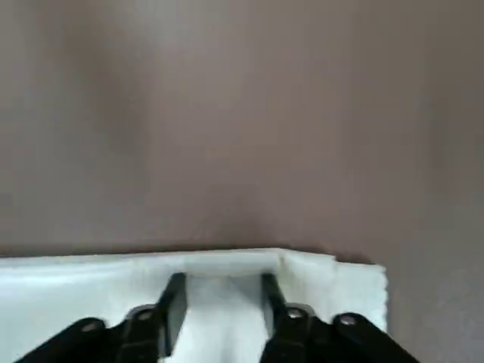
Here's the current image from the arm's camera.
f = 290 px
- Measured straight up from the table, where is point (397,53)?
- 0 centimetres
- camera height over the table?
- 16 centimetres
